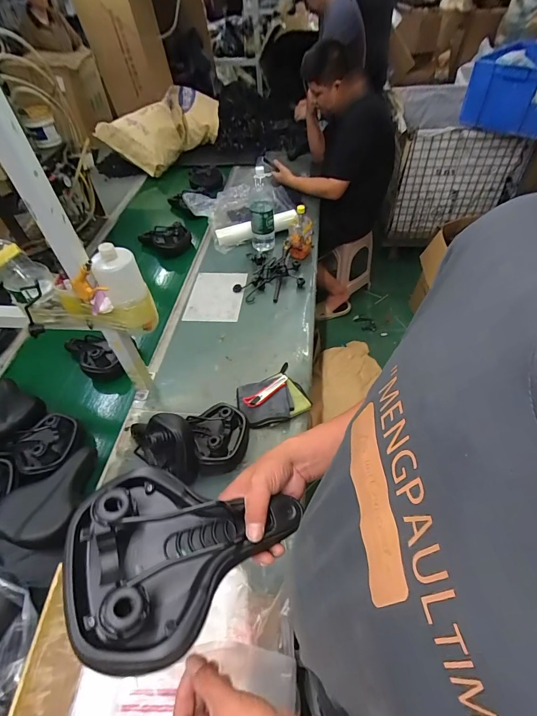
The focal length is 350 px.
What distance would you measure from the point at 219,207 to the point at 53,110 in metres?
0.810

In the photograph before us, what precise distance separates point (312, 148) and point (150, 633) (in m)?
2.263

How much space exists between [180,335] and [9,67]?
1467mm

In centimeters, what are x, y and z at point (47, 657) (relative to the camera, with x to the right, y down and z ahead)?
(-34.3, 46.6, 52.6)

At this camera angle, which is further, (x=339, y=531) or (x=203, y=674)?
(x=203, y=674)

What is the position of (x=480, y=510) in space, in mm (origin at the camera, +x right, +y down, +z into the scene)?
(111, 80, 176)

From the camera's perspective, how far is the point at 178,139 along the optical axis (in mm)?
2496

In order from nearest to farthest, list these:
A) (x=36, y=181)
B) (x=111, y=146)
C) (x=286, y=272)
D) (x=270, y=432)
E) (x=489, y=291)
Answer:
(x=489, y=291) < (x=36, y=181) < (x=270, y=432) < (x=286, y=272) < (x=111, y=146)

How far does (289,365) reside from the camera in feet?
3.768

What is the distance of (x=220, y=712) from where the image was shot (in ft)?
1.041

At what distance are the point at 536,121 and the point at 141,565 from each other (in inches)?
95.87

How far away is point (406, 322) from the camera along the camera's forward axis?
2.246m

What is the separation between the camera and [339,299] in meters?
2.286

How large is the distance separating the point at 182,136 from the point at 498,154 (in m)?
1.987

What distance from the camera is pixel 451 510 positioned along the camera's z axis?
192 mm

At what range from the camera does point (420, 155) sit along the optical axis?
211.8 centimetres

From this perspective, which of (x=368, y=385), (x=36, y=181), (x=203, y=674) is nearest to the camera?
(x=203, y=674)

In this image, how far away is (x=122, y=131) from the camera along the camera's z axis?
2297 millimetres

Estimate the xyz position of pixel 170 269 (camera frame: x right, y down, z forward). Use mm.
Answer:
(-451, -403, 1670)

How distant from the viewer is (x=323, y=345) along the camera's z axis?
83.67 inches

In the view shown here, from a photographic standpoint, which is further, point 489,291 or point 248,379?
point 248,379

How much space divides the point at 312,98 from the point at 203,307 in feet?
3.965

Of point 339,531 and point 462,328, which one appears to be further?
point 339,531
